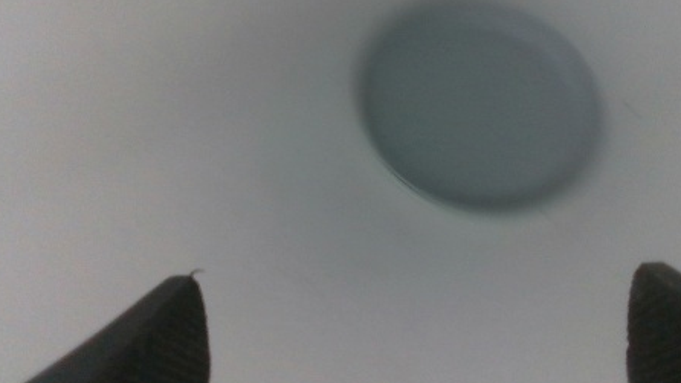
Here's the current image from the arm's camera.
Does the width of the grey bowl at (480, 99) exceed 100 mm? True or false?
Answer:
True.
